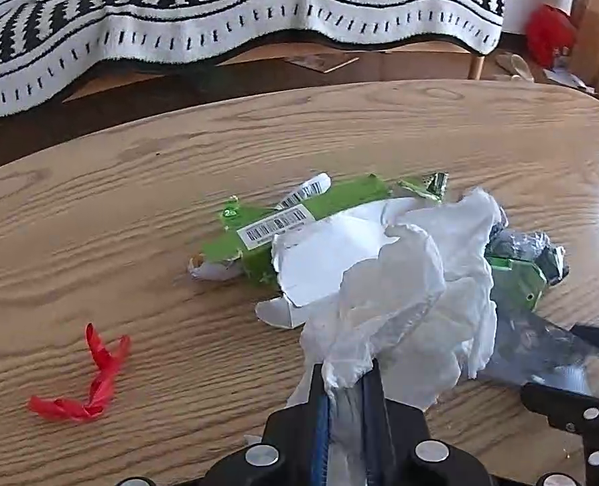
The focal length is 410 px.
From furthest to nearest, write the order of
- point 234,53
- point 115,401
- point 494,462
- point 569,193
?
point 234,53 → point 569,193 → point 115,401 → point 494,462

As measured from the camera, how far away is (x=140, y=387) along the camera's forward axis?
189 mm

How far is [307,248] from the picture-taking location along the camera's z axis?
8.09 inches

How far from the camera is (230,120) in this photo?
35.7 centimetres

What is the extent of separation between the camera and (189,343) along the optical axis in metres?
0.207

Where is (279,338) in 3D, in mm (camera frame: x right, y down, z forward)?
(-11, 49, 210)

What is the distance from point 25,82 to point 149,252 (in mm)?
769

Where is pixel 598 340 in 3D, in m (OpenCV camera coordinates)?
(0.162, 0.051, 0.176)

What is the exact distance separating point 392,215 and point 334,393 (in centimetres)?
14.2

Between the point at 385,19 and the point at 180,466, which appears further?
the point at 385,19

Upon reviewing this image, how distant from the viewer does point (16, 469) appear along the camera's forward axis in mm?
150

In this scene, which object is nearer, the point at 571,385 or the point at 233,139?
the point at 571,385

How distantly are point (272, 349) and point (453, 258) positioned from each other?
0.112 metres

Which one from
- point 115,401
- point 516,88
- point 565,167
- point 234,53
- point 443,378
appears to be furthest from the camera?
point 234,53

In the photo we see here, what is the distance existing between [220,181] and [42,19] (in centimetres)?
77.7

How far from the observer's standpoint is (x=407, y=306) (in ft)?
0.379

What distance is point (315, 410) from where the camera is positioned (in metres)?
0.090

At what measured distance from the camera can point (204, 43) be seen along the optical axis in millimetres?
804

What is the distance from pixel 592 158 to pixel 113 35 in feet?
2.798

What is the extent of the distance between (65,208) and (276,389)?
0.214 meters

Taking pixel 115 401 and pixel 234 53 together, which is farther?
pixel 234 53

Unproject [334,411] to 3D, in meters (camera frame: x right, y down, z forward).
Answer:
(0.009, 0.047, 0.108)

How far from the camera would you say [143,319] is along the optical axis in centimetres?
21.6
